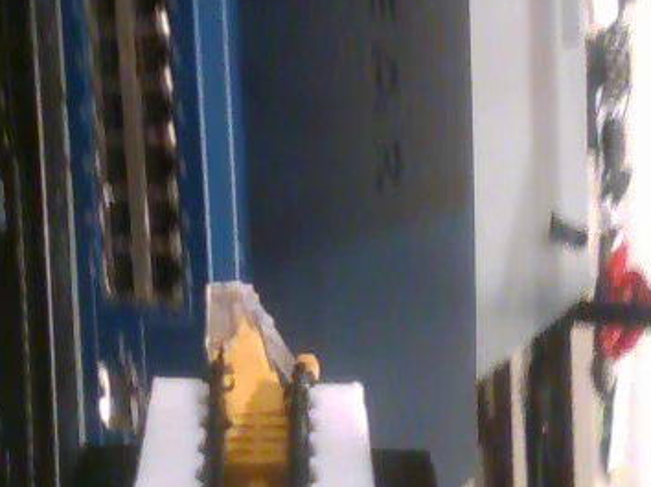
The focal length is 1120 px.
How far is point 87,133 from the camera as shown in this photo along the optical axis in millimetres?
298

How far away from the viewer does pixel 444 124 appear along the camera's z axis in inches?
17.33

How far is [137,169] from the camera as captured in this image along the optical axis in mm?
294

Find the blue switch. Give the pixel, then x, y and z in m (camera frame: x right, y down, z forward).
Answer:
(199, 6), at (-0.032, -0.060, 0.280)

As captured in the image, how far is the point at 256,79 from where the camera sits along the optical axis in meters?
0.305

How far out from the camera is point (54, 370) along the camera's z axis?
307 millimetres

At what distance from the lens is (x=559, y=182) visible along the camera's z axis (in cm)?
84.0

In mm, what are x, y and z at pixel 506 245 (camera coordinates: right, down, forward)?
(117, 1, 736)

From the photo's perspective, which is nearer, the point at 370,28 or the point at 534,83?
the point at 370,28

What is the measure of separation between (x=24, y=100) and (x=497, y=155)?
460 millimetres

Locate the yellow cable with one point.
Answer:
(254, 416)

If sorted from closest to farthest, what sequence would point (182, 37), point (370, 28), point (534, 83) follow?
point (182, 37), point (370, 28), point (534, 83)

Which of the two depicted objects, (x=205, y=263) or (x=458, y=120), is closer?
(x=205, y=263)

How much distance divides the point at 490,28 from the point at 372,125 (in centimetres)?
34.4

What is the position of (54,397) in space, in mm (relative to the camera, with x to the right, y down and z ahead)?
(-74, 42, 308)

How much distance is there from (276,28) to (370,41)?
0.218 feet

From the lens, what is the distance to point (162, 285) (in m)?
0.296

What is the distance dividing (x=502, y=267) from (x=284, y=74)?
0.433 m

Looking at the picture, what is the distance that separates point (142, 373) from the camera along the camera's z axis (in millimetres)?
302
